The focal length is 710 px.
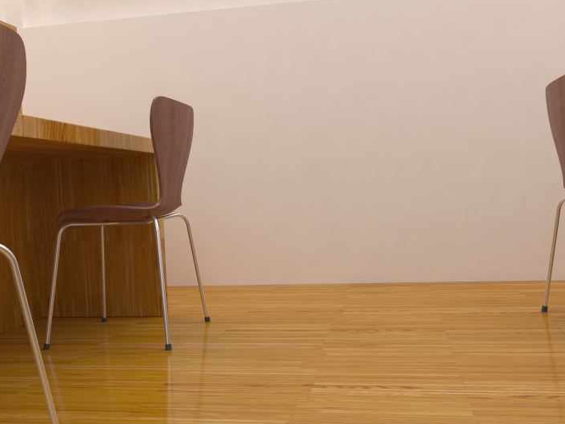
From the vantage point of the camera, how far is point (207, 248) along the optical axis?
316cm

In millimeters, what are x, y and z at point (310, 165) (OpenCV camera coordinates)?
(118, -201, 3073)

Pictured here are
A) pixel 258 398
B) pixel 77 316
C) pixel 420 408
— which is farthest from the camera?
pixel 77 316

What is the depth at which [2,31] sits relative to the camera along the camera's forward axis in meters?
1.06

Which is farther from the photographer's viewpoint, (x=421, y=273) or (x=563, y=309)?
(x=421, y=273)

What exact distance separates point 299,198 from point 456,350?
1410 mm

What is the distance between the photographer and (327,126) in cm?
305

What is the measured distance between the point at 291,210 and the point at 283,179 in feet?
0.46

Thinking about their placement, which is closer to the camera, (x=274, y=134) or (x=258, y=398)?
(x=258, y=398)

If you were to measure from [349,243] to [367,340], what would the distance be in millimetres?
1151

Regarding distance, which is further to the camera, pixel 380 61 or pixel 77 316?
pixel 380 61

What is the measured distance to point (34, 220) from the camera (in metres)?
2.45

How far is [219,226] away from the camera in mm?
3147

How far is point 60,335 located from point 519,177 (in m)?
1.90

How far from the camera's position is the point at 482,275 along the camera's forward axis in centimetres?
298

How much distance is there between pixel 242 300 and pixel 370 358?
1039 mm

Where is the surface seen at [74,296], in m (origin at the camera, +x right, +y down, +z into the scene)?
(-0.73, 0.30, 2.45)

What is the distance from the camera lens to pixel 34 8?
337 centimetres

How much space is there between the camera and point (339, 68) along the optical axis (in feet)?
9.97

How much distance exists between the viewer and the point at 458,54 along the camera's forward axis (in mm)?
2961

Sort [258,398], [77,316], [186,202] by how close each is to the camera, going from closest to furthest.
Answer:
[258,398] → [77,316] → [186,202]

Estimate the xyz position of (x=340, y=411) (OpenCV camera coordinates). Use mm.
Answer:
(109, 375, 1325)

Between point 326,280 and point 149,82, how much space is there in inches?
46.4
